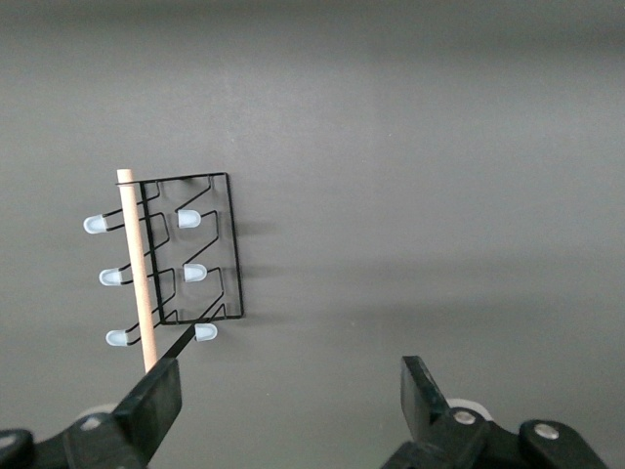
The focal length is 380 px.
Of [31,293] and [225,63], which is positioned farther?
[31,293]

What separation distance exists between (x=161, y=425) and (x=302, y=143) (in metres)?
0.47

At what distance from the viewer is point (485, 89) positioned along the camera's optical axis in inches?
21.06

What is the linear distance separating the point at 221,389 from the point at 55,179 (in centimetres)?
41.6

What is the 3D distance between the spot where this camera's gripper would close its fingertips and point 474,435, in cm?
8.5

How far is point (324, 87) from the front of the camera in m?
0.54

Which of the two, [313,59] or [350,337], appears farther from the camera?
[350,337]

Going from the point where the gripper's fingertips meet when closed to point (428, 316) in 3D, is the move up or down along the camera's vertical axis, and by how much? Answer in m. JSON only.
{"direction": "down", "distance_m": 0.058}

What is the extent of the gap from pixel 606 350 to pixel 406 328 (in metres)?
0.32

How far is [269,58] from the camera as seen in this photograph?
0.54 meters

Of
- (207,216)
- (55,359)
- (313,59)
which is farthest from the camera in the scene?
(55,359)

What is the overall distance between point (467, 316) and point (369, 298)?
15.4cm

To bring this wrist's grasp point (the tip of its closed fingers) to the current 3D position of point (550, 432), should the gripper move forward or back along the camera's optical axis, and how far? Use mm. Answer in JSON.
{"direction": "back", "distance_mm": 70}

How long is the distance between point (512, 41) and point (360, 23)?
0.21 m

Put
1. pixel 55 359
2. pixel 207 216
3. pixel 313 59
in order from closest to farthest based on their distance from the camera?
pixel 313 59 < pixel 207 216 < pixel 55 359

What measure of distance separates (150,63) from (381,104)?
0.34m

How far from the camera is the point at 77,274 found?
0.59m

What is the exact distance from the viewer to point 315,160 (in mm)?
555

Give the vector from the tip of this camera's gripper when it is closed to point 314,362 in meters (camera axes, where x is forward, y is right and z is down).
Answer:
(0.438, 0.009, 0.134)

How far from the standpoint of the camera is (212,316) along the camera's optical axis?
1.909ft

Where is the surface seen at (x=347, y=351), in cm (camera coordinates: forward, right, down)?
(59.8, 5.0, 17.8)

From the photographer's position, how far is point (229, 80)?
1.777 ft

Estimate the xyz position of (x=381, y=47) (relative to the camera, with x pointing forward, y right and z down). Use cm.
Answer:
(53.0, 9.3, -26.9)

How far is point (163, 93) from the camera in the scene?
0.55 m

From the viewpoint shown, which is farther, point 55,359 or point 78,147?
point 55,359

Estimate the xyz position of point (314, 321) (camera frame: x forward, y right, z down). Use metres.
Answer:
(0.592, -0.001, 0.130)

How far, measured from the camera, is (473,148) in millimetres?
547
